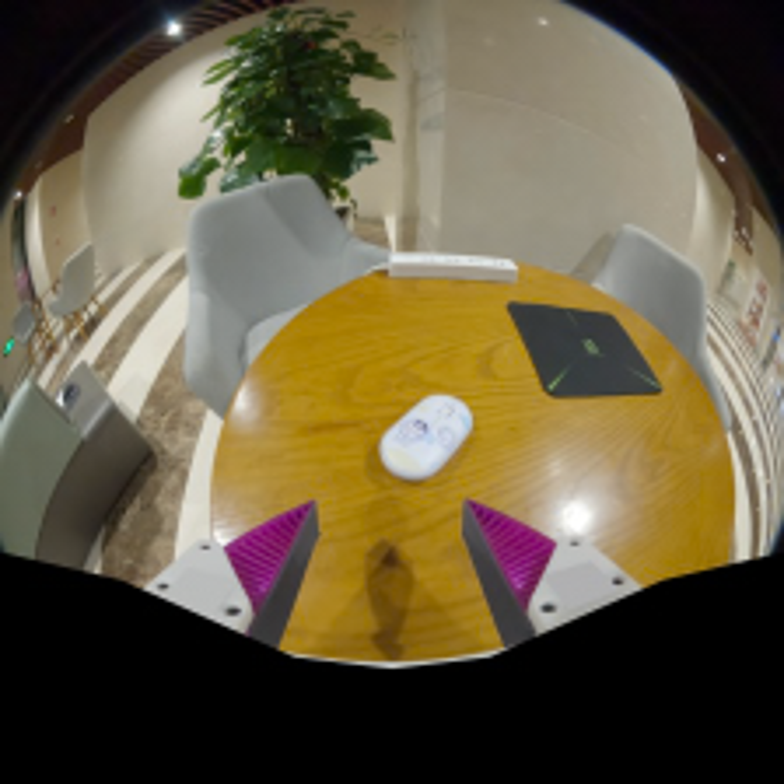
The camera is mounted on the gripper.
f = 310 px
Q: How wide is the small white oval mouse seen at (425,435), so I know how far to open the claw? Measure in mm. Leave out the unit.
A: 51
